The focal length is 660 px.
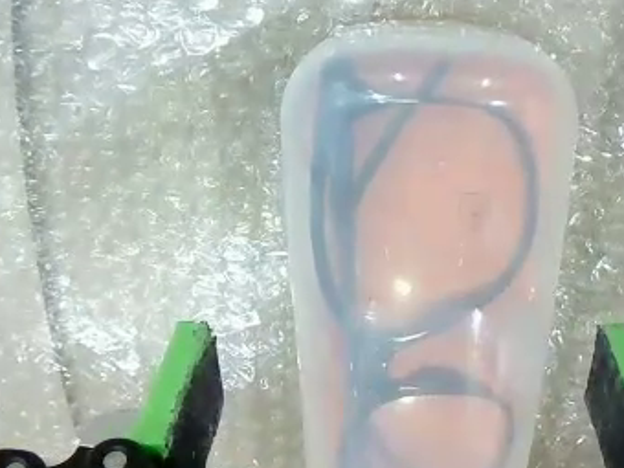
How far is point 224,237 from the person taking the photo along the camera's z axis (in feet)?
0.597

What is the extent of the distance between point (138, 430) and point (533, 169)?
3.85 inches

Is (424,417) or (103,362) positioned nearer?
(424,417)

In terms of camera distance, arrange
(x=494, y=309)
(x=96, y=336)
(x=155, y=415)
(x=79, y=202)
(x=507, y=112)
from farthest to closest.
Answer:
(x=96, y=336), (x=79, y=202), (x=494, y=309), (x=507, y=112), (x=155, y=415)

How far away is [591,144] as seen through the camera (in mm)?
150

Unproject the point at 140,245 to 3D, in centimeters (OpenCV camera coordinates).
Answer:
(-4.9, 0.4, 18.7)

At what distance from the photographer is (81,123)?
0.570ft

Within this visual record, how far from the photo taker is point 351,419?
0.179m

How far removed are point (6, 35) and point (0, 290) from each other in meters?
0.084

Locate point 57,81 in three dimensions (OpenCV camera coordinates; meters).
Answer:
(-0.070, -0.039, 0.169)

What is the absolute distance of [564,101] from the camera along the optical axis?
139 mm

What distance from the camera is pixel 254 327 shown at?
19.4 cm

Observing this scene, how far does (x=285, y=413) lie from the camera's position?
8.15 inches

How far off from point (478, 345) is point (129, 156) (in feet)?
0.341

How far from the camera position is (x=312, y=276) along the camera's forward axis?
162 millimetres

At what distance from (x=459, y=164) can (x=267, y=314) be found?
0.253 feet

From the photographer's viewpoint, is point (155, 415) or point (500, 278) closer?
point (155, 415)

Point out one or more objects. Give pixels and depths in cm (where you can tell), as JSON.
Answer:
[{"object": "bubble wrap", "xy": [111, 48], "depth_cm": 16.3}, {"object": "translucent pink glasses case", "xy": [424, 325]}]
